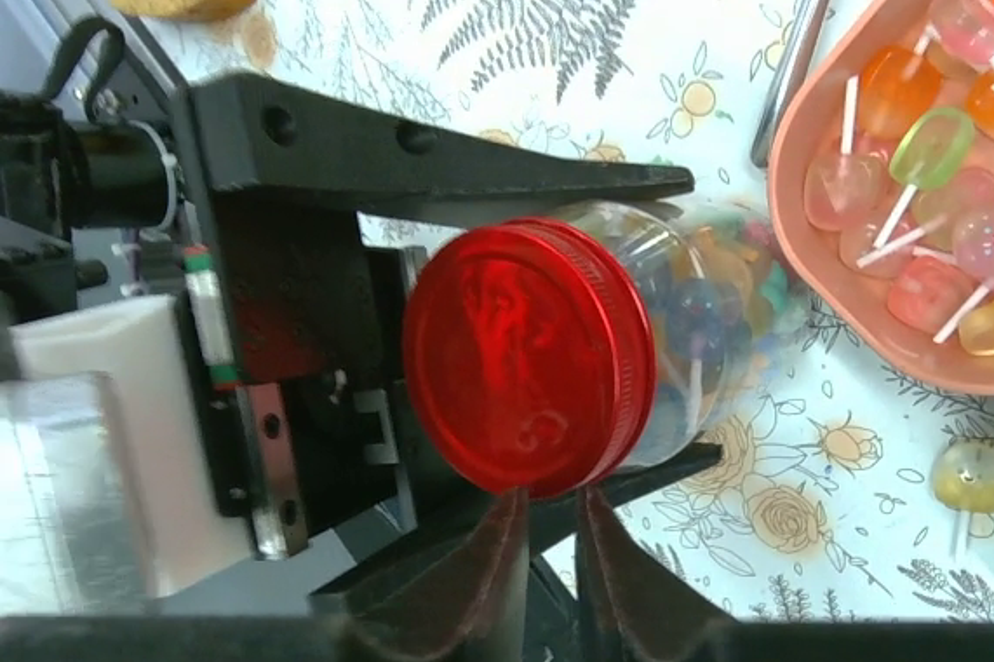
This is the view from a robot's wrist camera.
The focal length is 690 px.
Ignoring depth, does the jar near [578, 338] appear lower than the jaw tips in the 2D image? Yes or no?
No
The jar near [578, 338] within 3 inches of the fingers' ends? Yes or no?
Yes
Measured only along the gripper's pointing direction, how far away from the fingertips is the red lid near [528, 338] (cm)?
2.6 centimetres
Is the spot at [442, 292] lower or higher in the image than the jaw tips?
Higher
